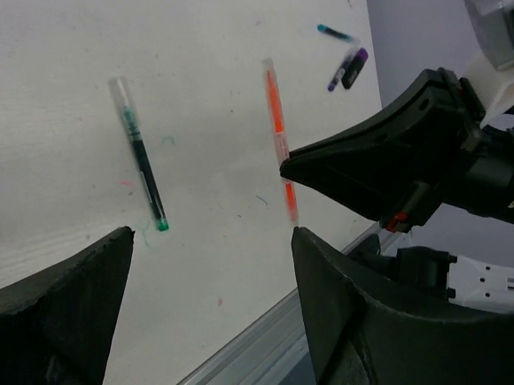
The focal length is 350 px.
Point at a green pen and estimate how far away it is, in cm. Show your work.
Pixel: (119, 84)
Opposite edges: (116, 77), (165, 230)
Size in the image = √((165 - 116)² + (230 - 77)²) = 161 px
True size ≈ 14.2 cm
Depth = focal length · true size / size in the image = 350 · 14.2 / 161 = 30.9 cm
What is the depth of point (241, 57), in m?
0.417
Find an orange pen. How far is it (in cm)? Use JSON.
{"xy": [280, 154], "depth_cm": 27.2}
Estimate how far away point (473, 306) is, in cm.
43.2
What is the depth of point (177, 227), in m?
0.336
